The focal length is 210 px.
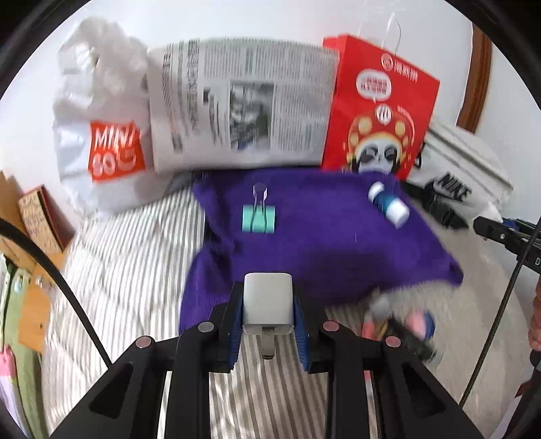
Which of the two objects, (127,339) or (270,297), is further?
(127,339)

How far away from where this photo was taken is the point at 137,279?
0.206 meters

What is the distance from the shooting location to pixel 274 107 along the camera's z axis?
0.255m

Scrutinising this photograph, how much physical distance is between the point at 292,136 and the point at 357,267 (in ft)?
0.682

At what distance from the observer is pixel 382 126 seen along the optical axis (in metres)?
0.285

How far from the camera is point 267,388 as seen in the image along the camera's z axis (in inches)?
5.74

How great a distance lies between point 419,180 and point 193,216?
46.5 centimetres

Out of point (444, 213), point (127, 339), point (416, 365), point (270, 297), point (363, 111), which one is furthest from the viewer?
point (444, 213)

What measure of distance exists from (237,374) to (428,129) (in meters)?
0.520

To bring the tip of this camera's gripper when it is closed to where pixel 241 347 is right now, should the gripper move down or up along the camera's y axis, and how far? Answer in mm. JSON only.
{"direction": "down", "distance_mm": 70}

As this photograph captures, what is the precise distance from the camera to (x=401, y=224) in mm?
290

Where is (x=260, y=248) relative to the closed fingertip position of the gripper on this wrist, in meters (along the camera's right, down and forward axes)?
(-0.007, -0.019, 0.117)

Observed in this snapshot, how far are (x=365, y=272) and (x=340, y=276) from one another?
0.036 metres

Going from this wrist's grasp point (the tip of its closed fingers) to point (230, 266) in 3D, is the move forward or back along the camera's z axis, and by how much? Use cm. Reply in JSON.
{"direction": "forward", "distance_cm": 9.4}

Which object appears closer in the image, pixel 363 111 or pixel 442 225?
pixel 363 111

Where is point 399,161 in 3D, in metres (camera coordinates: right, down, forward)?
(0.274, -0.150, 0.344)

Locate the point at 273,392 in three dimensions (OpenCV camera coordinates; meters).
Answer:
(0.006, 0.138, 0.143)

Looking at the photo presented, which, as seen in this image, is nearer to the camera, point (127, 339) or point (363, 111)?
point (127, 339)

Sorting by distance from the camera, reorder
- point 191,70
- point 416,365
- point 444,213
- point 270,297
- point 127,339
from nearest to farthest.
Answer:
1. point 416,365
2. point 270,297
3. point 127,339
4. point 191,70
5. point 444,213

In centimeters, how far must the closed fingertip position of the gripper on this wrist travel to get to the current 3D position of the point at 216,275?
7.7

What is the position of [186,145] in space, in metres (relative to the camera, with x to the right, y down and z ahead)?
(-0.090, -0.100, 0.204)

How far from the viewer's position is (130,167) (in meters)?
0.210

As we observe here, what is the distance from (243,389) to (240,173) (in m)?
0.277

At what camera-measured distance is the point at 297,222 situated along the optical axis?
11.08 inches

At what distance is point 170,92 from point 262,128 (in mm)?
139

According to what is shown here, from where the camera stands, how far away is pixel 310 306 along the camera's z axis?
3.57 inches

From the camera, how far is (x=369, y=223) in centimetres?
29.3
